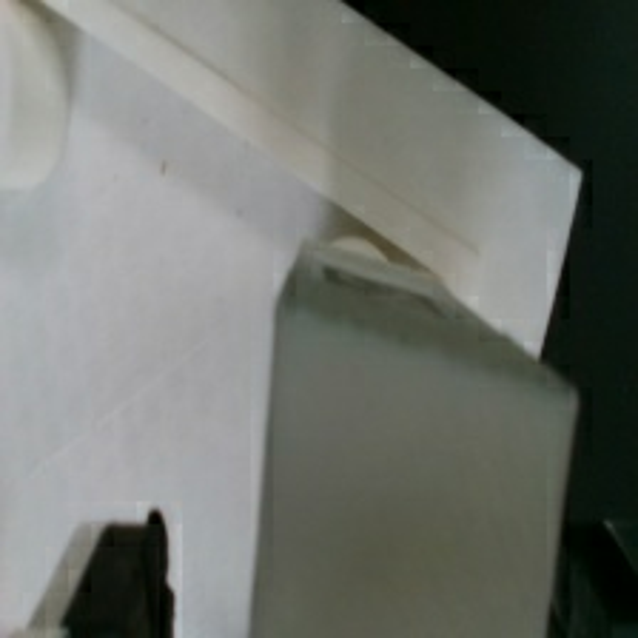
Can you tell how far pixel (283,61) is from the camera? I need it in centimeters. about 11.7 cm
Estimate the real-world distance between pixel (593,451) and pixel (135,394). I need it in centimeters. about 15.2 cm
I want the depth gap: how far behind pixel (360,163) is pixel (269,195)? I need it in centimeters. about 2.7 cm
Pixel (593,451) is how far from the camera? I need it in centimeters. about 14.7 cm
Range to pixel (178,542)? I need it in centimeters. about 15.6 cm
